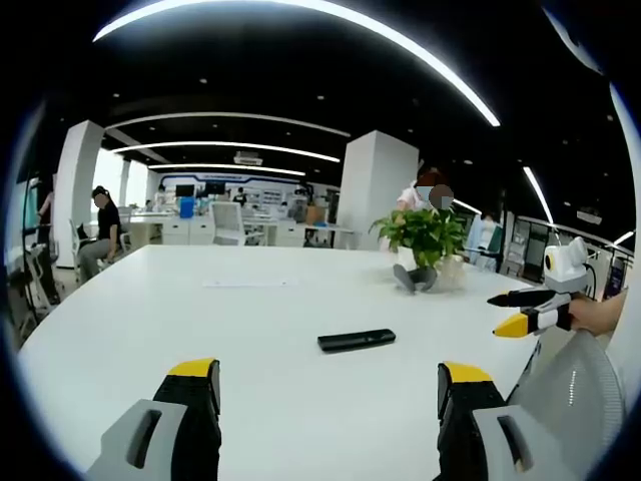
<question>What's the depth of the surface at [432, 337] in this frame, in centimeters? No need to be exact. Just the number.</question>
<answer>40</answer>
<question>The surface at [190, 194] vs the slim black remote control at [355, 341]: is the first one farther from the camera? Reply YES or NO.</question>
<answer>YES</answer>
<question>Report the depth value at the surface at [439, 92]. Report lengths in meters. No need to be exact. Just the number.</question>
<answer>1.60</answer>
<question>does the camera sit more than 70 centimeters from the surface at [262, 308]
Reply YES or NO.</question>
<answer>NO</answer>
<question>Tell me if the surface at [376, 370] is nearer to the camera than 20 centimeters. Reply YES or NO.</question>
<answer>NO</answer>
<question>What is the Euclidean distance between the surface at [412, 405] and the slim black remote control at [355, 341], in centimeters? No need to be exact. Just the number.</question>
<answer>16</answer>
